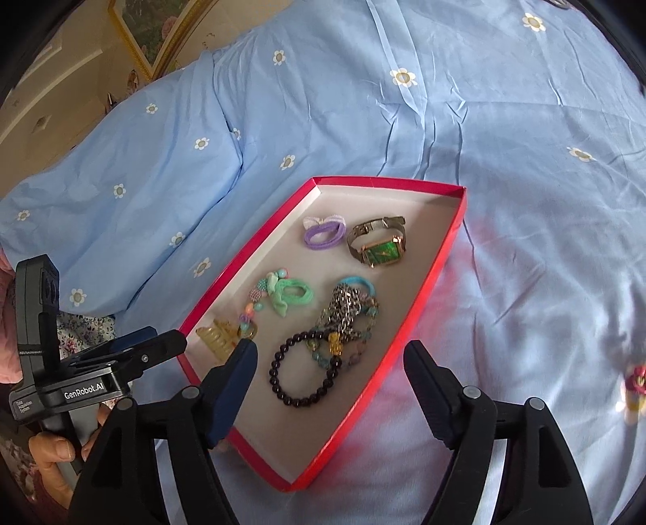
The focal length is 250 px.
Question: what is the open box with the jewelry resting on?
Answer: it's resting on a light blue sheet with small daisies.

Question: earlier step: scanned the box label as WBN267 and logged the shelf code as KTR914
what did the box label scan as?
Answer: the box label scanned as WBN267.

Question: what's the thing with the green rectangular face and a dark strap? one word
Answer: watch

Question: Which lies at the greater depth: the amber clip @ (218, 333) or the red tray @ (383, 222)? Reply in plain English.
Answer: It would be the red tray.

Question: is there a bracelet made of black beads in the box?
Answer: yes, there is

